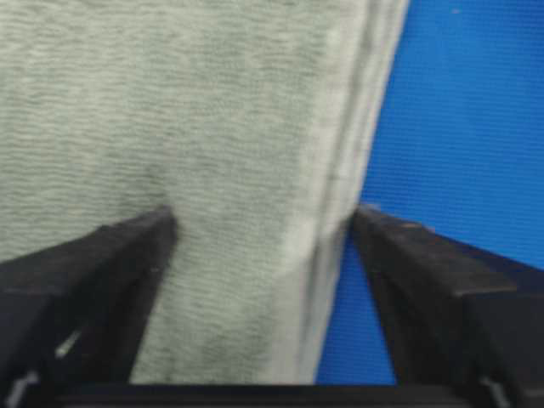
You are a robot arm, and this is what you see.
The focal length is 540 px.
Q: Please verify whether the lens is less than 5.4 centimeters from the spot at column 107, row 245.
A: No.
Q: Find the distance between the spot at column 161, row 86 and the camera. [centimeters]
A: 15.7 centimeters.
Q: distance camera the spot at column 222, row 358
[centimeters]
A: 16.3 centimeters.
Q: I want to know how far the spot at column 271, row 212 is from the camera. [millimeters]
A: 158 millimeters.
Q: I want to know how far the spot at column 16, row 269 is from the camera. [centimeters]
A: 10.5 centimeters.
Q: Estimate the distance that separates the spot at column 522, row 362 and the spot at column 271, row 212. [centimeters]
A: 8.9 centimeters.
